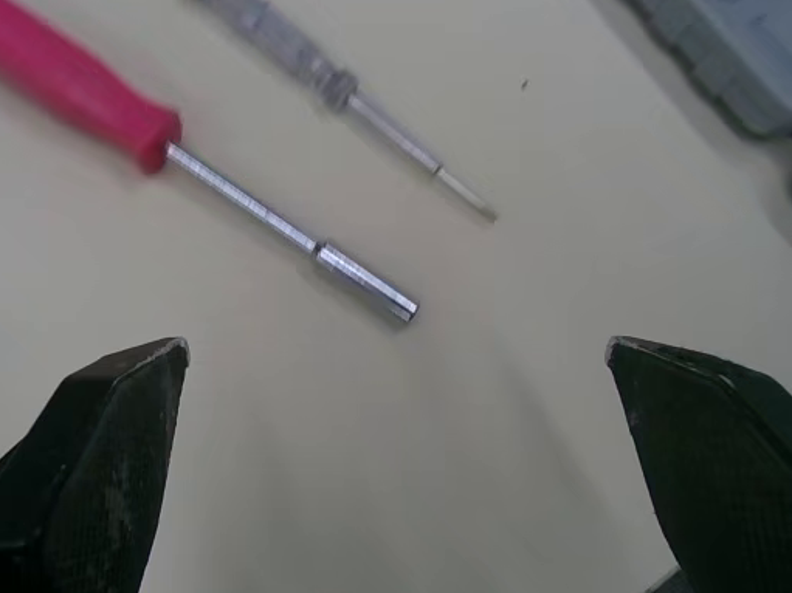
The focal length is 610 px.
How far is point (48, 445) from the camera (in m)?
0.06
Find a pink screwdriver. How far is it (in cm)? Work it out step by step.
Position in the image: (47, 65)
Endpoints: (147, 171), (181, 122)
Apparent size = √((181 - 147)² + (171 - 122)²) = 60 px
Physical size ≈ 1.8 cm
Distance = focal length × physical size / apparent size = 610 × 1.8 / 60 = 18.3 cm
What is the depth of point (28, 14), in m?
0.18
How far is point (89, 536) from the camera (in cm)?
6.3
